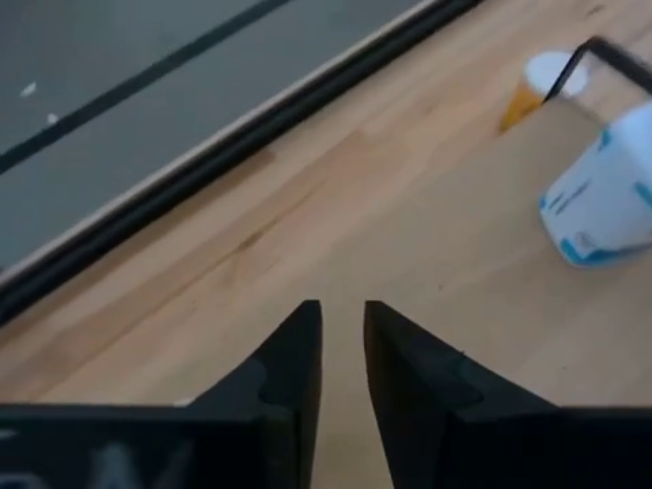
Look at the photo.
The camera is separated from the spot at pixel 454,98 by four hundred twelve millimetres.
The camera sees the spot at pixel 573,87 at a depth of three hundred thirty-three millimetres.
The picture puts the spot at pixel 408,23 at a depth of four hundred thirty millimetres.
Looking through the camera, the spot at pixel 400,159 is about three hundred eighty-six millimetres away.
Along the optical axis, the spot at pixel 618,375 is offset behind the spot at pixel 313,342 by eighty-nine millimetres.
